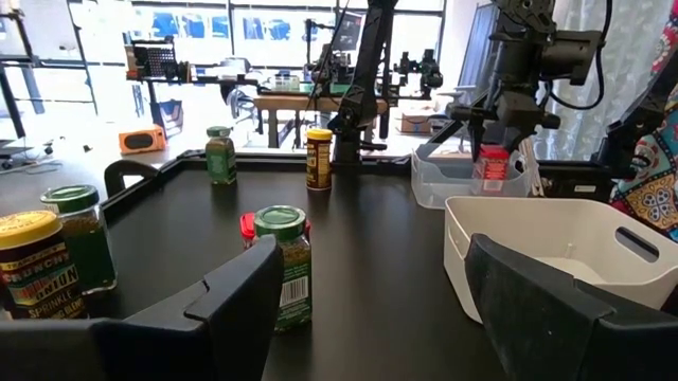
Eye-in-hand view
Estimate the distance from the fingertips to the green-lidded jar at (279, 220). Measure in cm. Format: JSON -> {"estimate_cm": 21.2}
Estimate the distance from the fingertips to the lid at (71, 199). Measure in cm. Format: JSON -> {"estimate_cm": 35.4}
